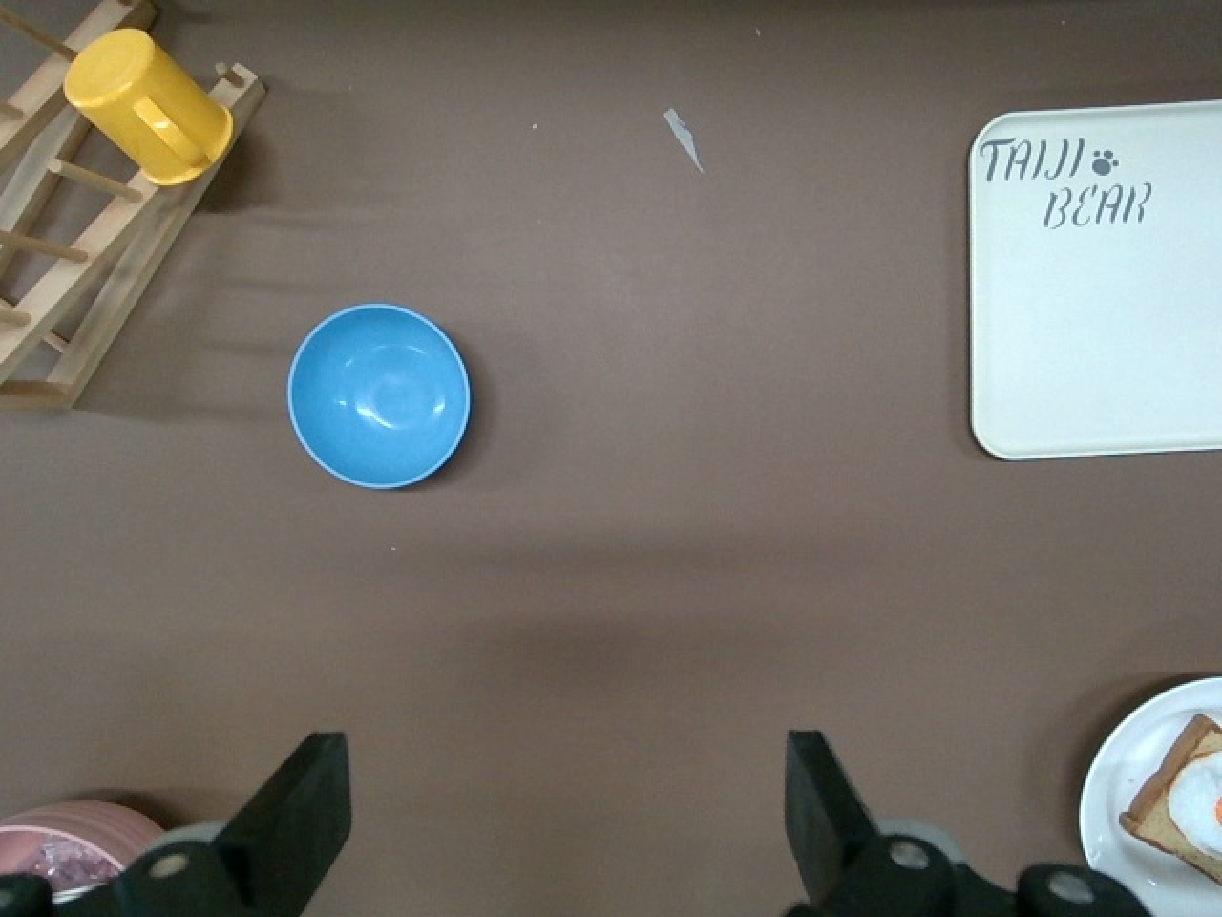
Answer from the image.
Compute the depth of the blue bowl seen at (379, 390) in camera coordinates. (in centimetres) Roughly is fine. 58 cm
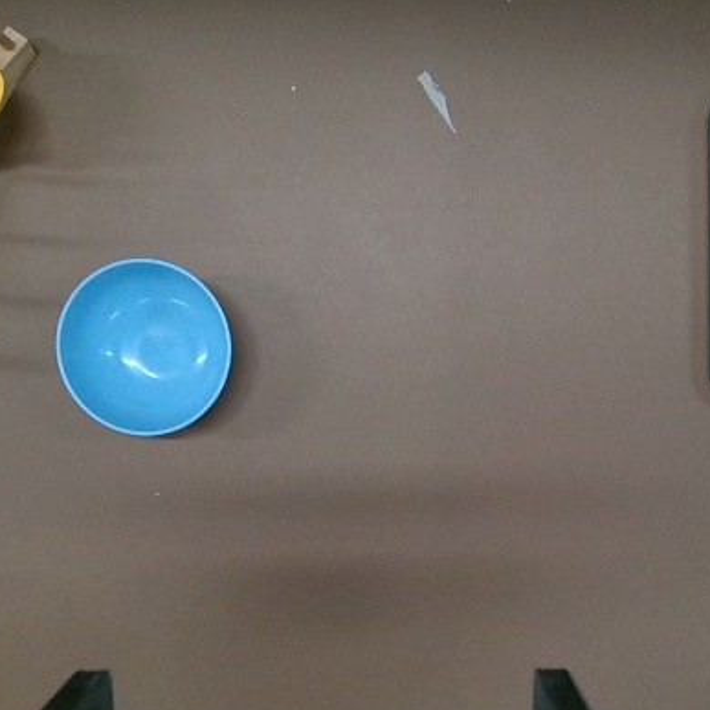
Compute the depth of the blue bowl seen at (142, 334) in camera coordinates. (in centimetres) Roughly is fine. 58 cm
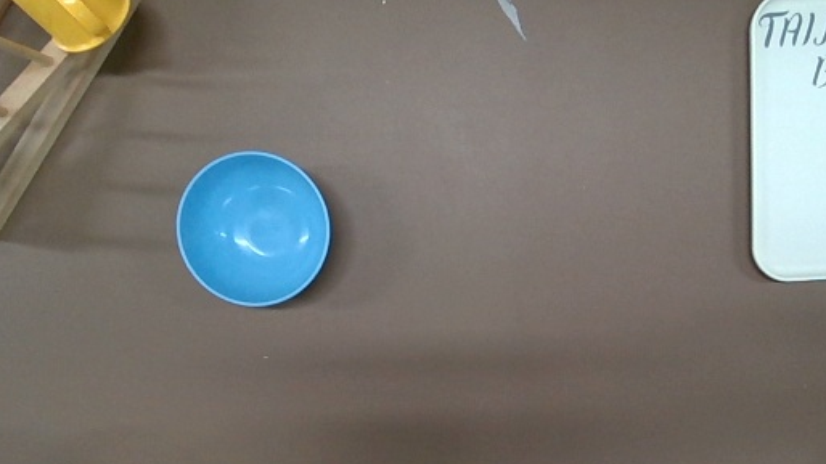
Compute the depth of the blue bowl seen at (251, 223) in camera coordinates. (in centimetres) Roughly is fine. 58 cm
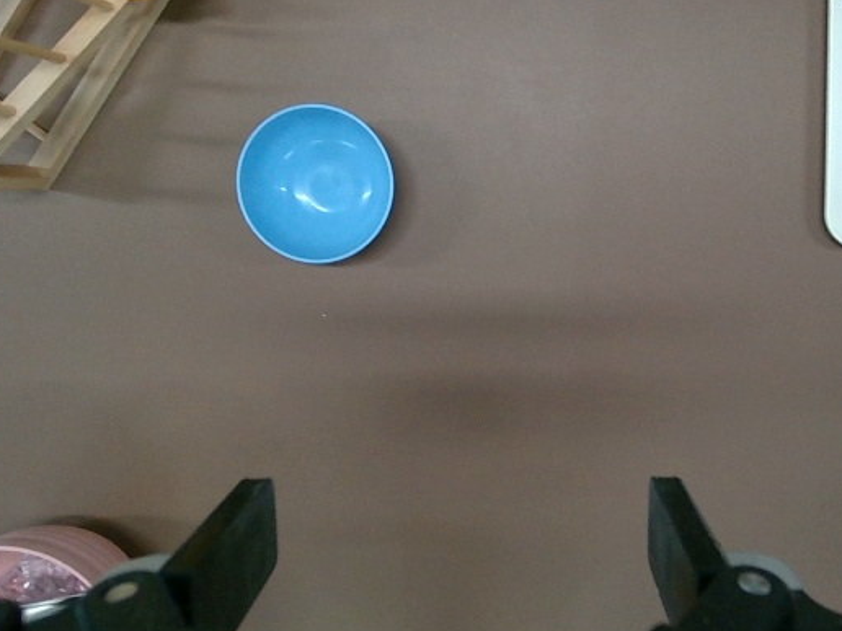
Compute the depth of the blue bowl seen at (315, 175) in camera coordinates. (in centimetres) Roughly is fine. 57 cm
